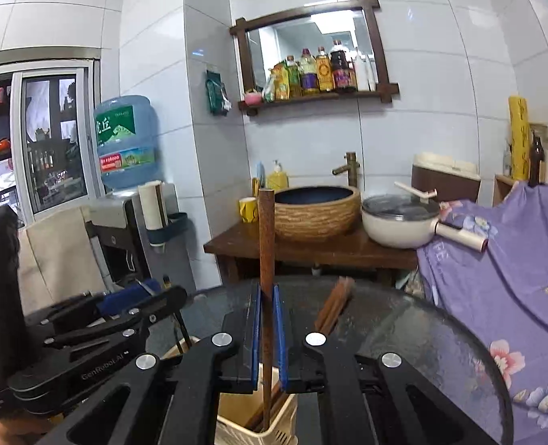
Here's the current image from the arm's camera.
farthest of the spot at pixel (x=395, y=229) and the spot at pixel (x=460, y=144): the spot at pixel (x=460, y=144)
the spot at pixel (x=111, y=153) depth: 31.3 inches
camera-to-spot at pixel (x=66, y=280) distance: 31.1 inches
sensor-to-spot at pixel (x=301, y=200) distance: 42.6 inches
the spot at pixel (x=80, y=83) observed depth: 30.8 inches
the spot at pixel (x=96, y=327) distance from viewpoint: 4.1 inches
the spot at pixel (x=460, y=144)–the spot at pixel (x=66, y=280) distance: 74.2 inches
Euclidean distance the spot at pixel (x=80, y=83) to the spot at pixel (x=395, y=229): 58.4 inches
